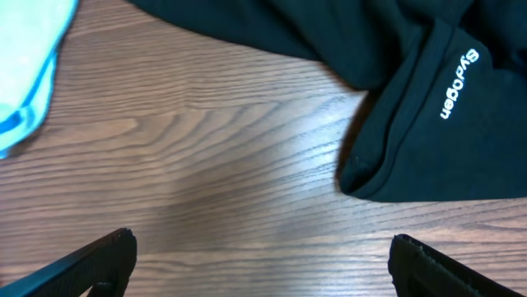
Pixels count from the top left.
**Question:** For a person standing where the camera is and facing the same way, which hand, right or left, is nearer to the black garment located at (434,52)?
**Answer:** Right

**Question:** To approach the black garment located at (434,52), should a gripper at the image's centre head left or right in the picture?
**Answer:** Right

